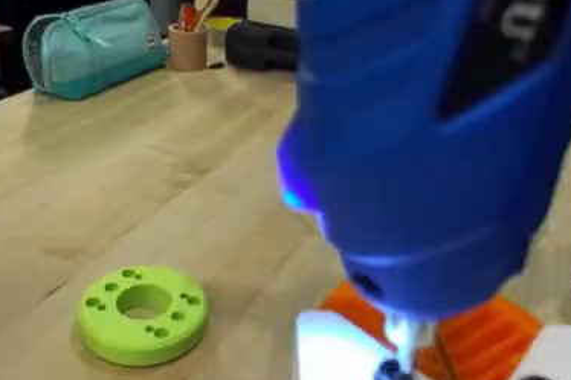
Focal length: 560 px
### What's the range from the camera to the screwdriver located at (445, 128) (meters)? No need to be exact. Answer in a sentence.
From the viewpoint of this photo, the screwdriver located at (445, 128) is 0.09 meters away.

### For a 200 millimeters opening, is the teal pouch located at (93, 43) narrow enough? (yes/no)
Yes

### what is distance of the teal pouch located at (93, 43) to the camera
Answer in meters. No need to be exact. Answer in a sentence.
In camera coordinates, the teal pouch located at (93, 43) has a depth of 0.72 meters.

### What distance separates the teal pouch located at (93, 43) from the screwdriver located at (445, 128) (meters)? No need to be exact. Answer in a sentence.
The straight-line distance between the teal pouch located at (93, 43) and the screwdriver located at (445, 128) is 0.72 meters.

